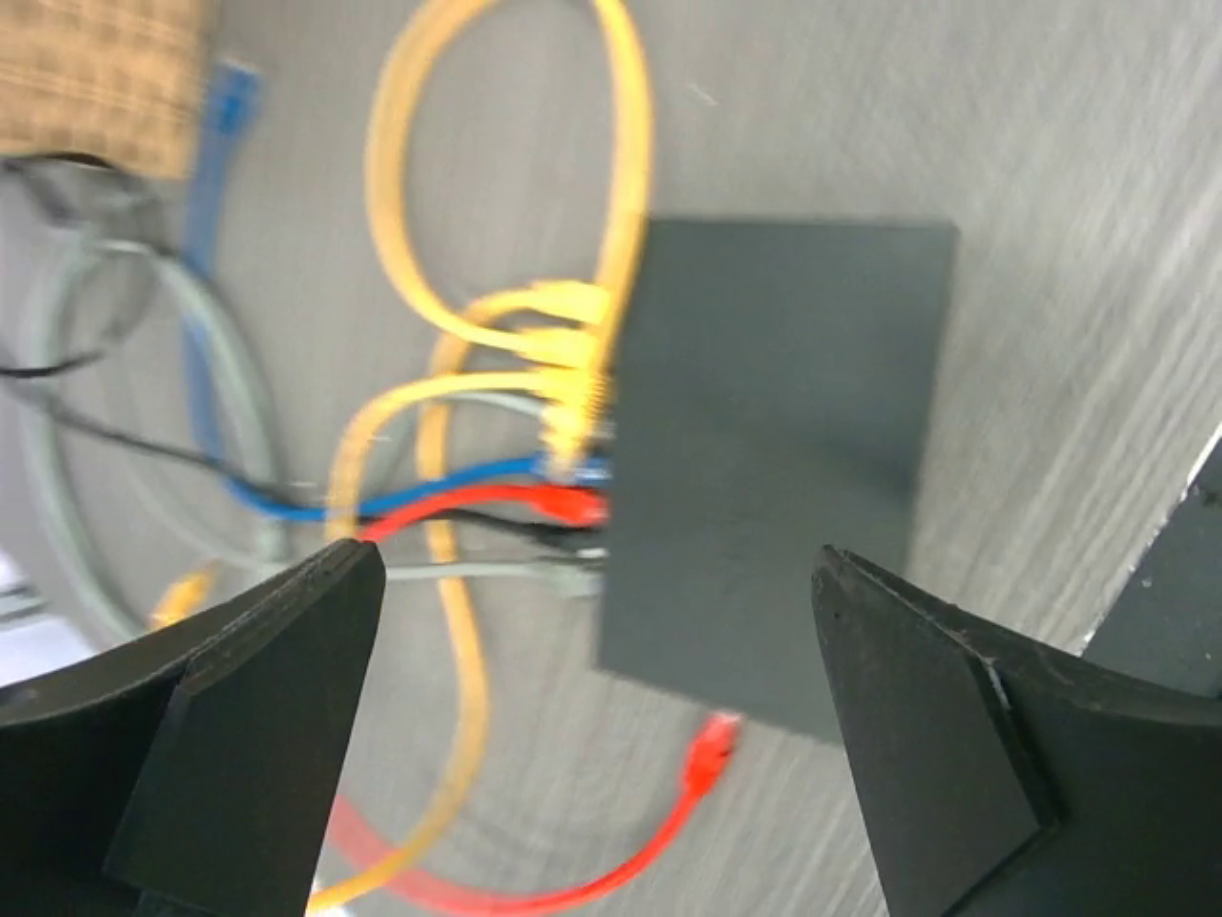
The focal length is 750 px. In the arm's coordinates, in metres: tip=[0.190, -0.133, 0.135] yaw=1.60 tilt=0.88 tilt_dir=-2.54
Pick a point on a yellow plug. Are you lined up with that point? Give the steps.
Yellow plug: at (184, 597)
Going straight down, the gripper lands at: (771, 475)
Gap right in the image ~ -0.393 m
Gap up in the image ~ -0.125 m
Image right, in the arm's axes = (cos(yaw), sin(yaw)) = (cos(1.60), sin(1.60)) = (-0.029, 1.000)
Image up, in the arm's axes = (-sin(yaw), cos(yaw)) = (-1.000, -0.029)
Move = gap right * image right + gap up * image up = -0.393 * (-0.029, 1.000) + (-0.125) * (-1.000, -0.029) = (0.136, -0.389) m
Target = tip + move = (0.190, -0.133) + (0.136, -0.389) = (0.326, -0.522) m
Length of the move = sqrt(0.136**2 + (-0.389)**2) = 0.412 m
Lined up (within 0.02 m)? 0.412 >= 0.02, so no
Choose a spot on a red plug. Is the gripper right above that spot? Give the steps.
Red plug: at (715, 744)
Going straight down, the gripper lands at: (771, 475)
Gap right in the image ~ -0.027 m
Gap up in the image ~ -0.112 m
Image right, in the arm's axes = (cos(yaw), sin(yaw)) = (cos(1.60), sin(1.60)) = (-0.029, 1.000)
Image up, in the arm's axes = (-sin(yaw), cos(yaw)) = (-1.000, -0.029)
Move = gap right * image right + gap up * image up = -0.027 * (-0.029, 1.000) + (-0.112) * (-1.000, -0.029) = (0.113, -0.024) m
Target = tip + move = (0.190, -0.133) + (0.113, -0.024) = (0.303, -0.157) m
Length of the move = sqrt(0.113**2 + (-0.024)**2) = 0.116 m
Lined up (within 0.02 m)? 0.116 >= 0.02, so no
